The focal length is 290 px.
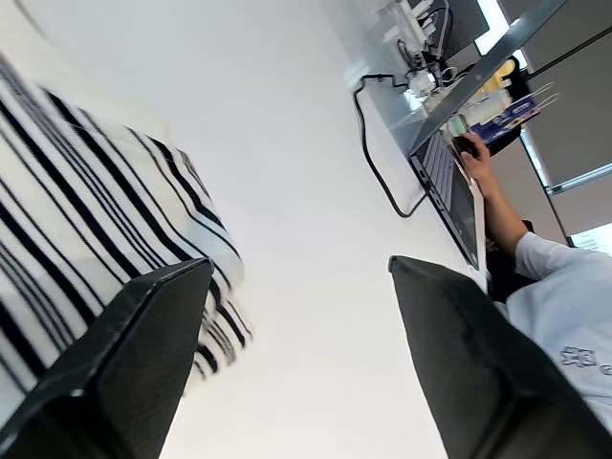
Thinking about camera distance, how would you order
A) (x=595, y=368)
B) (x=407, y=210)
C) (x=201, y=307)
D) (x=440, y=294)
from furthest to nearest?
(x=595, y=368) > (x=407, y=210) > (x=201, y=307) > (x=440, y=294)

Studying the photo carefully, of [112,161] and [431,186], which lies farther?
[431,186]

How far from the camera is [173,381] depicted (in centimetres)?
7.7

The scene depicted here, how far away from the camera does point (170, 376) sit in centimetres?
7.5

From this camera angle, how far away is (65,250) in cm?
11.2

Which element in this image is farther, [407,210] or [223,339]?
[407,210]

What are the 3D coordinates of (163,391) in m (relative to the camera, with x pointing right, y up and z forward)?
(-0.035, -0.036, 0.071)

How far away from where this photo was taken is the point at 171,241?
0.149 metres

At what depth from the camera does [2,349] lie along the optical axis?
0.288 feet

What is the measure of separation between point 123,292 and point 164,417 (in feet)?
0.108

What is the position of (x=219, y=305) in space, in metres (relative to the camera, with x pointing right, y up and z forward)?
(-0.046, -0.032, 0.156)

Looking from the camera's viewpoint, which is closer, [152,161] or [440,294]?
[440,294]

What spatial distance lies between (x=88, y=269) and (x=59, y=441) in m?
0.083

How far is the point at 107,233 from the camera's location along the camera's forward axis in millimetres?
127

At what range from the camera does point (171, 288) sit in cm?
7.4

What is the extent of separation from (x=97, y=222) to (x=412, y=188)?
47.2cm

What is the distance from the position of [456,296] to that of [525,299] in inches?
38.57

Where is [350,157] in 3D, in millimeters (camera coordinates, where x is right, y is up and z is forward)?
(57, 110, 360)

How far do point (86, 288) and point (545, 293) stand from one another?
103.1 centimetres

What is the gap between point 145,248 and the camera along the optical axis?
0.138 metres

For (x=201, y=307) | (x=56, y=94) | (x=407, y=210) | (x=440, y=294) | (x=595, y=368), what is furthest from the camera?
(x=595, y=368)

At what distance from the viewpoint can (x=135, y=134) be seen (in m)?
0.155

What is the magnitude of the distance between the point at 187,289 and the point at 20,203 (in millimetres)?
78
